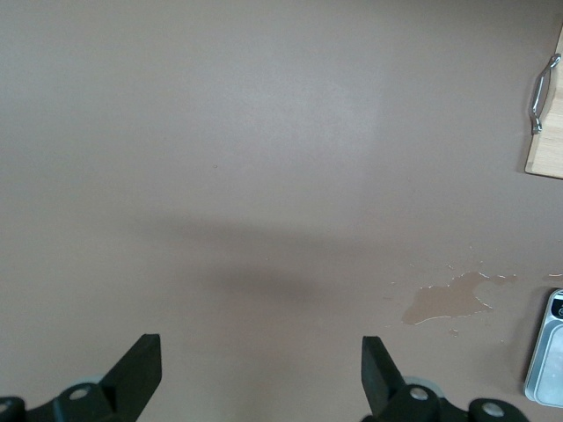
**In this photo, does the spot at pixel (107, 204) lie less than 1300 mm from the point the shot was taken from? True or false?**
True.

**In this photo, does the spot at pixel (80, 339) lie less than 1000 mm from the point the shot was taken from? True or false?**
True.

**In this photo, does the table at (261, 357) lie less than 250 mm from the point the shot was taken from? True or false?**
False.

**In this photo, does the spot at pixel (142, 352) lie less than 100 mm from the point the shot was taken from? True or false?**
False.

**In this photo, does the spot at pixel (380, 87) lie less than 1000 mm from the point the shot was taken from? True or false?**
True.

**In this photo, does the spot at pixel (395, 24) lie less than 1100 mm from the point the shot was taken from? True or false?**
True.

